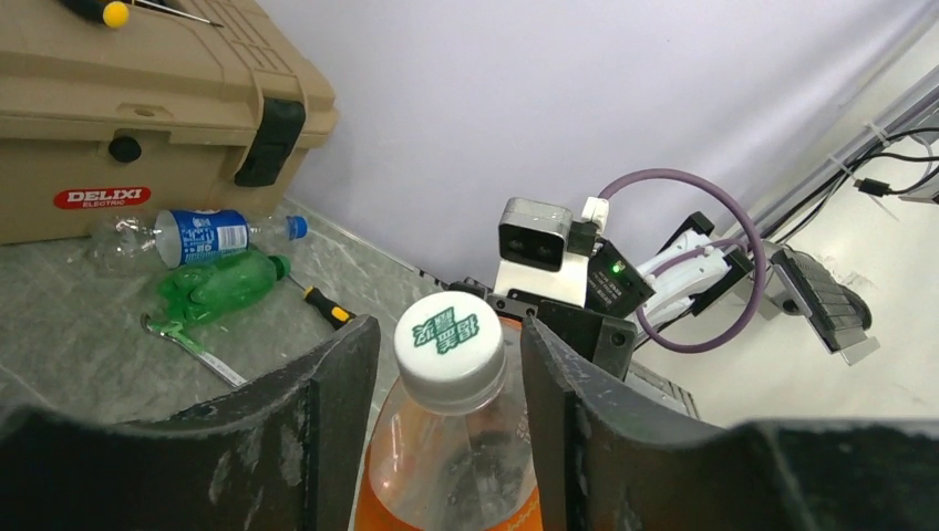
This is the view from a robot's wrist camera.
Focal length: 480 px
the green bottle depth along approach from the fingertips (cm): 18.5
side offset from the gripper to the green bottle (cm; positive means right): -24.4
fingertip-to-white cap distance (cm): 2.1
